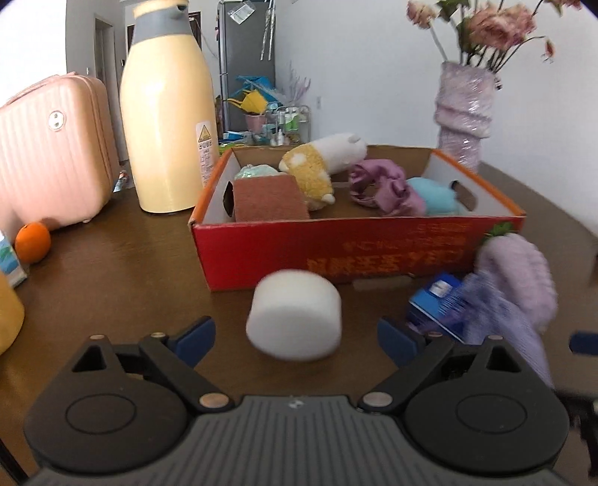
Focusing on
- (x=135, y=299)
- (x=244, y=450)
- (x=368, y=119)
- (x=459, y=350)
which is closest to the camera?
(x=244, y=450)

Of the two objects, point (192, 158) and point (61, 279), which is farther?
point (192, 158)

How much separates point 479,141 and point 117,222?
694mm

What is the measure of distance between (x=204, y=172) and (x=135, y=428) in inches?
14.41

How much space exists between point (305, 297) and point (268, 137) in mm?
2157

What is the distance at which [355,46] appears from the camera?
1.103 meters

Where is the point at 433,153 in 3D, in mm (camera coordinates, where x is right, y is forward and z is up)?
(222, 400, 158)

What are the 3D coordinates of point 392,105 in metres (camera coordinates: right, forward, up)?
(0.392, 1.002, 0.598)

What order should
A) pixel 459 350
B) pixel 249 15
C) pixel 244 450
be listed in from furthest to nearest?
pixel 249 15 → pixel 459 350 → pixel 244 450

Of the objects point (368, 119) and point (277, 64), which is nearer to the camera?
point (368, 119)

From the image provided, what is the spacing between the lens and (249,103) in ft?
7.477

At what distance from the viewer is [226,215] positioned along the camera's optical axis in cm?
27.8

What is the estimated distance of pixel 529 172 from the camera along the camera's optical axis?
0.502 m

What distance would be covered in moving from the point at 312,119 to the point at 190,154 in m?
1.692

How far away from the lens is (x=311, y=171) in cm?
33.5

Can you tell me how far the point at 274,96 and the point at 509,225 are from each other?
2.296 metres

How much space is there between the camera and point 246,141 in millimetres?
2539

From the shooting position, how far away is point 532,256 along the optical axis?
177 mm

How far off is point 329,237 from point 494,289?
0.131 m

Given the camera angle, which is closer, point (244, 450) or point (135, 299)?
point (244, 450)

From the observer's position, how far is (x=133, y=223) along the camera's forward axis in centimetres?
34.7

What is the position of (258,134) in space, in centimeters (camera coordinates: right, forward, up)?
(-35.4, 235.3, 103.5)

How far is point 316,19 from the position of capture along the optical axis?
4.491ft
